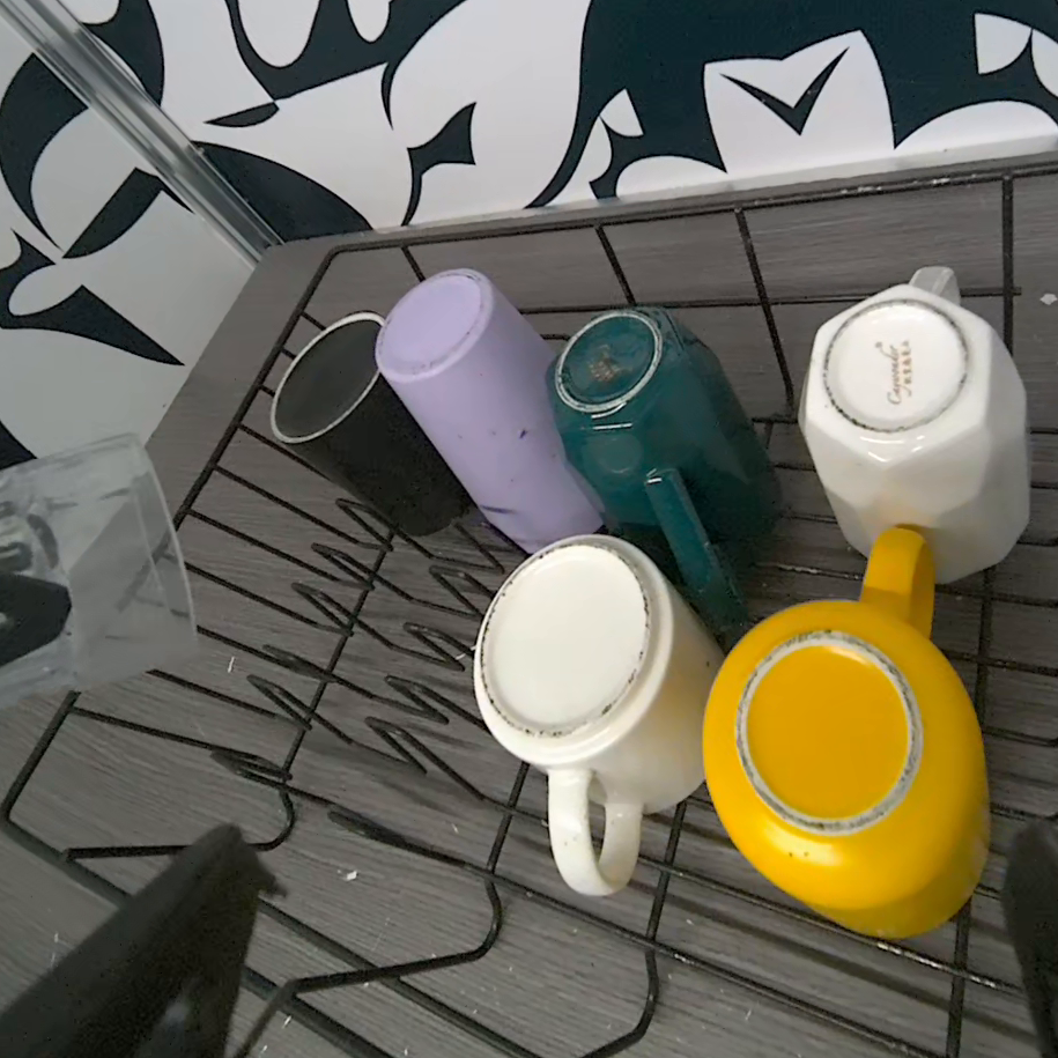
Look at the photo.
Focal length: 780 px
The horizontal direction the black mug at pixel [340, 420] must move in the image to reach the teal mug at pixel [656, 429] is right.
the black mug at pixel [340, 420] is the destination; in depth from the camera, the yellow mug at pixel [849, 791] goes farther
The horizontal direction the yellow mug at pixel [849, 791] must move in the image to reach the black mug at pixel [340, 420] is left.
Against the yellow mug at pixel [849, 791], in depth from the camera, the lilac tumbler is farther.
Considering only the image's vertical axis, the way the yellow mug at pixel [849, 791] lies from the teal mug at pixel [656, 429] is down.
